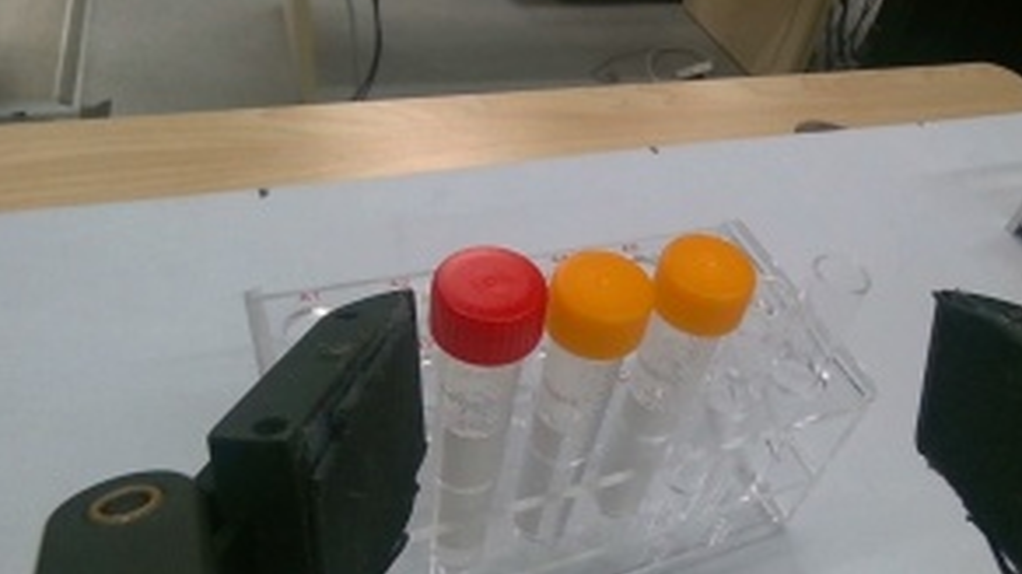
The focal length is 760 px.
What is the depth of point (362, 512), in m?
0.077
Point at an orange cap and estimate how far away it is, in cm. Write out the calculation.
Position in the image: (603, 285)
Endpoints: (600, 253), (600, 358)
Apparent span = 358 - 253 = 105 px
Real span ≈ 2.1 cm
Depth = focal length * real span / apparent span = 760 * 2.1 / 105 = 15.2 cm
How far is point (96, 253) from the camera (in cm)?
29.4
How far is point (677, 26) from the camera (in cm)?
224.1
